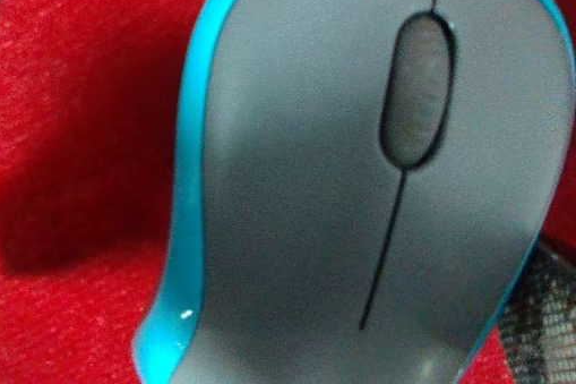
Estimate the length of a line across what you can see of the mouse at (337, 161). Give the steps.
Actual size ≈ 5.6 cm
Endpoints: (176, 132), (550, 200)
Apparent size = √((550 − 176)² + (200 − 132)²) = 380 px
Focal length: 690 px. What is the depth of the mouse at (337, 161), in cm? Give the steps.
Distance = focal length × actual size ÷ apparent size = 690 × 5.6 ÷ 380 = 10.2 cm
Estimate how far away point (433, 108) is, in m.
0.09
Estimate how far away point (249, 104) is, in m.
0.10
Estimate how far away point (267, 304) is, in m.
0.10
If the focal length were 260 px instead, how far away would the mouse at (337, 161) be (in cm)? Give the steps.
Distance = focal length × actual size ÷ apparent size = 260 × 5.6 ÷ 380 = 3.8 cm
